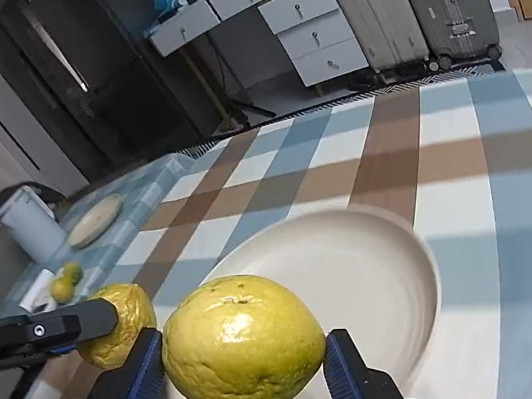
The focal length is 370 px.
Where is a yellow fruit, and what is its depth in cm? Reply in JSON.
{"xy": [243, 347], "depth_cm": 10.1}
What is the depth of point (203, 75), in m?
2.065
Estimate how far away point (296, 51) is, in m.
1.598
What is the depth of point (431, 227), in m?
0.259
